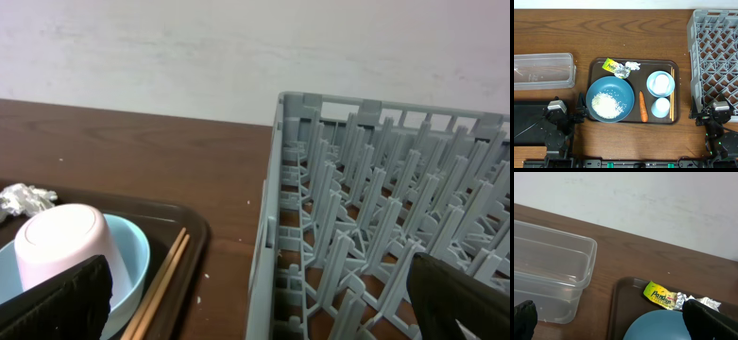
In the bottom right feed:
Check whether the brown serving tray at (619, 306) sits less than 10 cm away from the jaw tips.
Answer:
Nope
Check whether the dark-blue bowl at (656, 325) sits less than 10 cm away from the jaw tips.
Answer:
Nope
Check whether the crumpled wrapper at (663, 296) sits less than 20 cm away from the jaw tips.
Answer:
Nope
